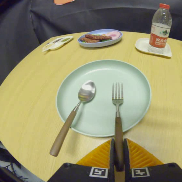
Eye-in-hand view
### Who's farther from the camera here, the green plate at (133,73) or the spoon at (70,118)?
The green plate.

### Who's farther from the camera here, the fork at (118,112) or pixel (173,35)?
Pixel (173,35).

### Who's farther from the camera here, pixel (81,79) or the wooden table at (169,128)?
Pixel (81,79).

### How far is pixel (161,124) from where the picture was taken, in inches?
6.0 in.

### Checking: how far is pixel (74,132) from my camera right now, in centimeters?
19.2 cm.

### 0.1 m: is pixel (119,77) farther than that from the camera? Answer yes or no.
Yes.

